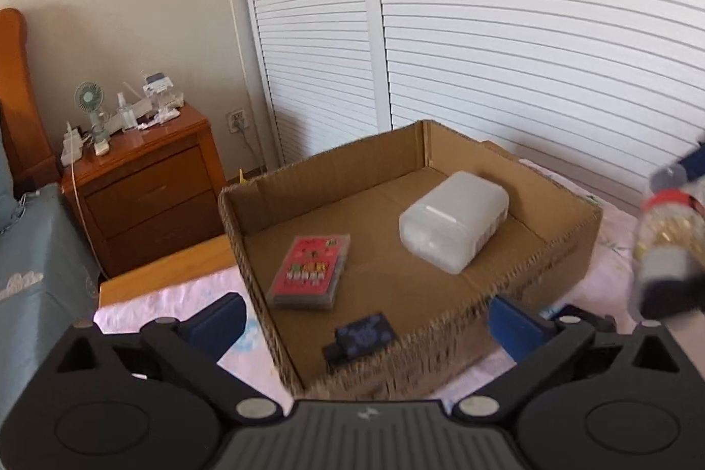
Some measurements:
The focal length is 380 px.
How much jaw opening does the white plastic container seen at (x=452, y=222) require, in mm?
65 millimetres wide.

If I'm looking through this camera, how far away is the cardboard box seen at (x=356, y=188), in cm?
Somewhere near 43.4 centimetres.

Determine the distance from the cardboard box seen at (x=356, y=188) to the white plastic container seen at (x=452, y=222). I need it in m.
Close to 0.165 metres.

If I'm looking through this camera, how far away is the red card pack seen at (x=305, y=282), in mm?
Roughly 298 millimetres from the viewpoint.

